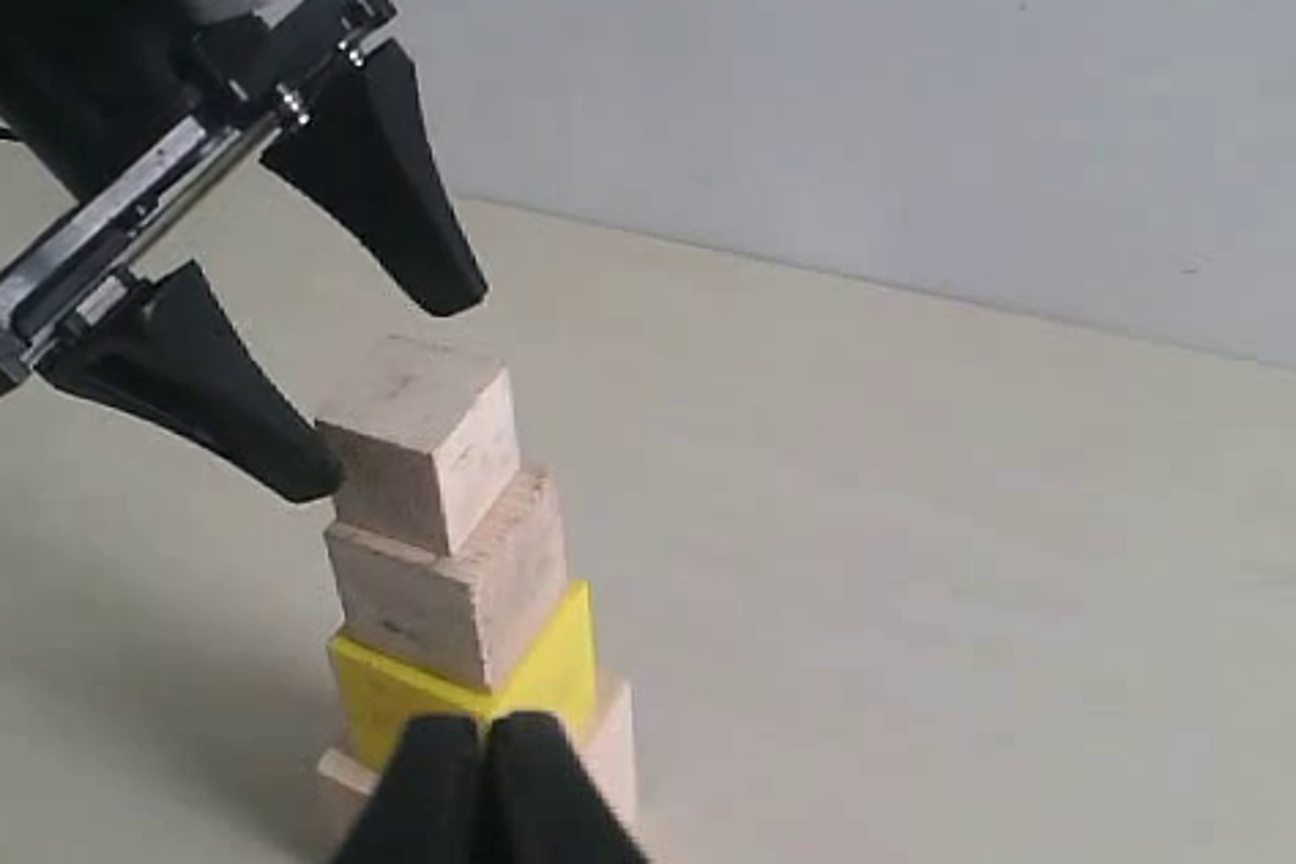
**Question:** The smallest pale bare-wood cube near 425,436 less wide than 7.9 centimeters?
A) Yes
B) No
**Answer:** A)

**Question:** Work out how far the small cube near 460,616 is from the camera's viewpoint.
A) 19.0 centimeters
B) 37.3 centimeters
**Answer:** B)

